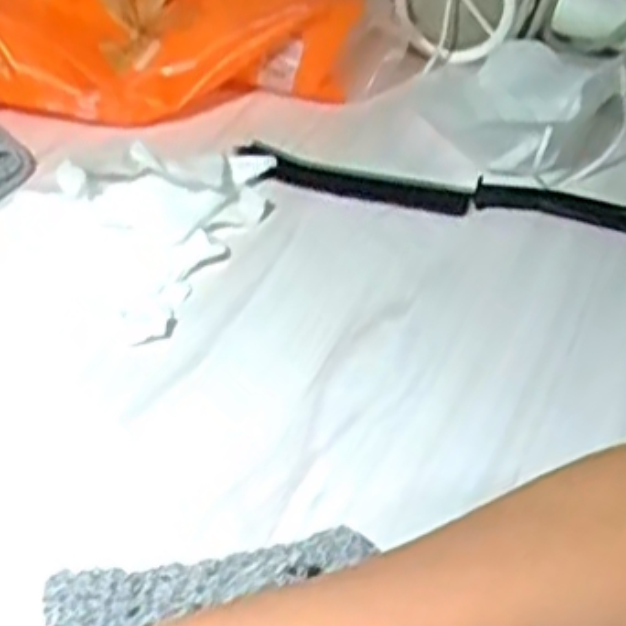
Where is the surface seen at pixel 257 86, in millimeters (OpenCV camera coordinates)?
(-33, -134, 621)

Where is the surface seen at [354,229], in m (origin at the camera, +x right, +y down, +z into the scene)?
(0.020, -0.040, 0.500)

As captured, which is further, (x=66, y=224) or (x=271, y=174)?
(x=271, y=174)

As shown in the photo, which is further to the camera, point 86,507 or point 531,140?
point 531,140

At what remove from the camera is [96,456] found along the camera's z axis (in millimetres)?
380

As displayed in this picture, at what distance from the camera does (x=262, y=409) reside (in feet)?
1.301

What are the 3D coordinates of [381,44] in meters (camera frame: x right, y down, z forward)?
(0.040, -0.155, 0.605)

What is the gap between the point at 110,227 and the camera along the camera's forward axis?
47.9 centimetres

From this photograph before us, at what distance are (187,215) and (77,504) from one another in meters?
0.171

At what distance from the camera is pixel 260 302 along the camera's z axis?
1.483 ft

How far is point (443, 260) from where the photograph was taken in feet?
1.640

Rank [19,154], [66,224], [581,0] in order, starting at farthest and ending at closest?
[581,0], [19,154], [66,224]

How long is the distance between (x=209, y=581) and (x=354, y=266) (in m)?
0.199

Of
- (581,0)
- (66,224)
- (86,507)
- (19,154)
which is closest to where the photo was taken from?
(86,507)

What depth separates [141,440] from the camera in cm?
38.6

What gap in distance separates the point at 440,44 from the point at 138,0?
0.188m

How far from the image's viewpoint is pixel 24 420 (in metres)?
0.392

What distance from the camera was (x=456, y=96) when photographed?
612 mm

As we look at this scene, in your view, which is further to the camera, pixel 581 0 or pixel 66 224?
pixel 581 0

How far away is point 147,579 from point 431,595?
0.334 feet

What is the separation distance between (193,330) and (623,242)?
0.225 m

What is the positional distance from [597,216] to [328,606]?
1.055 feet

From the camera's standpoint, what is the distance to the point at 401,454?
0.386 metres
